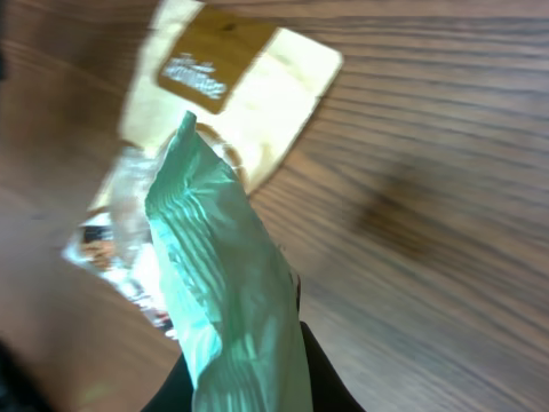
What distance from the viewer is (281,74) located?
211 mm

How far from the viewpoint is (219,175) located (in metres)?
0.077

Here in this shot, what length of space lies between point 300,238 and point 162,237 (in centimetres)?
17.1

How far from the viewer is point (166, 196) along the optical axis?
7.0 centimetres

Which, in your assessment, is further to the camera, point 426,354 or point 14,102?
point 14,102

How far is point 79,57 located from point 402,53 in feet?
0.959

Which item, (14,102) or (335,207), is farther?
(14,102)

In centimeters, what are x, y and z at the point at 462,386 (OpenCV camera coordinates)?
(9.7, 9.3, 19.3)

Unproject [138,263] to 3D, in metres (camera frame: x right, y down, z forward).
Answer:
(-0.099, 0.042, 0.268)

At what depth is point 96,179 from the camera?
33.7 cm

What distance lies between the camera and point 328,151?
0.723 feet

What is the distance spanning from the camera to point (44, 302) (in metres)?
0.402

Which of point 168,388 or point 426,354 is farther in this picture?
point 426,354

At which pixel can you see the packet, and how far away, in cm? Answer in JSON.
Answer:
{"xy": [235, 275], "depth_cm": 7.0}

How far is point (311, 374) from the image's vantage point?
6.7 centimetres

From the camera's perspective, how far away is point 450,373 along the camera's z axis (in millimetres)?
195

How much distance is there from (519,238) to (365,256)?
2.95 inches
